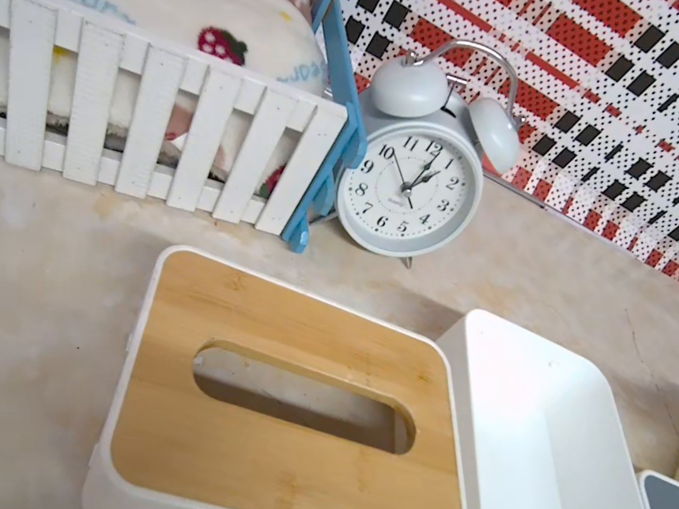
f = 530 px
For the surface at (521, 225) and the surface at (213, 484), how much farther from the camera is the first (cm)? -> 37.5 centimeters
What's the distance from my viewpoint to the surface at (238, 487) (cm)? -> 20.8 centimeters
At what distance from the camera does the surface at (88, 484) appear (cm)? -> 21.5 centimeters
What depth would a depth sensor at the camera report for the surface at (316, 341) (cm)? -> 27.5 centimeters
Please report the distance between the lens and the surface at (12, 177). [cm] -> 30.3 centimeters
i need the depth for the surface at (399, 406)
[cm] -> 28.0 centimeters
Judging from the image, how far is the surface at (238, 487) from the surface at (88, 484) (cm)? -> 6.7 centimeters
